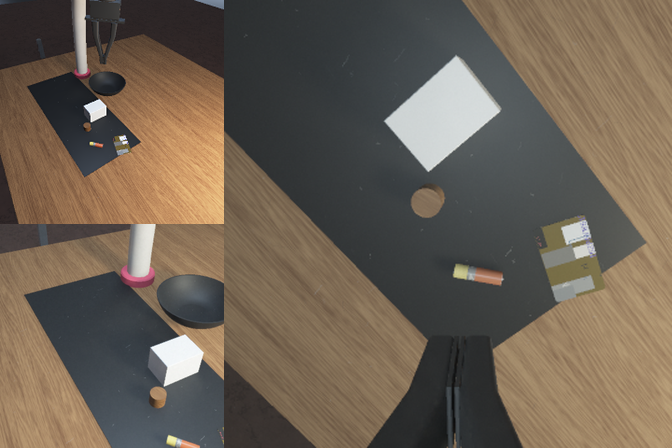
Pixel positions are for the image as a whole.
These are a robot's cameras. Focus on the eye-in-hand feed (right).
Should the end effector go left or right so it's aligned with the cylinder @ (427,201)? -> Left
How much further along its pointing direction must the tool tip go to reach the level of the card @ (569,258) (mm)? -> 292 millimeters
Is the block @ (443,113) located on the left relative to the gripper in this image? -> Yes
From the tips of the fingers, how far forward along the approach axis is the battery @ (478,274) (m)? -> 0.283 meters
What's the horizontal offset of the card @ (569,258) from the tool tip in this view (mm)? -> 88 millimeters to the right
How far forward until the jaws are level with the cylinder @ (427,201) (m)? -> 0.276 meters
